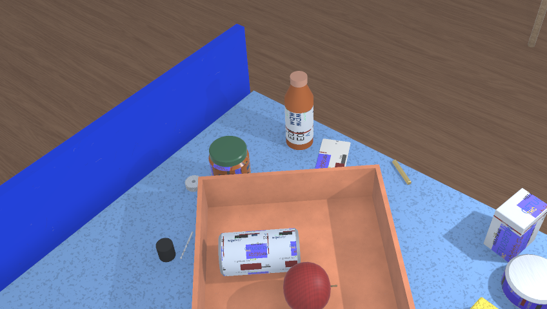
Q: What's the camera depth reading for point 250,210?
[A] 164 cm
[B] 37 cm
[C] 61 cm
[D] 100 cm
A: D
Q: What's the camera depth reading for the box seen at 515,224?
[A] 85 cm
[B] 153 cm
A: A
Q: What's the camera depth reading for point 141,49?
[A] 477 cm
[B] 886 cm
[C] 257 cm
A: C
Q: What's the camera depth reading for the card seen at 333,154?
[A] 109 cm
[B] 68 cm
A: A
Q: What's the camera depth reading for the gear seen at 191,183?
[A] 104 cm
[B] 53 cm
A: A
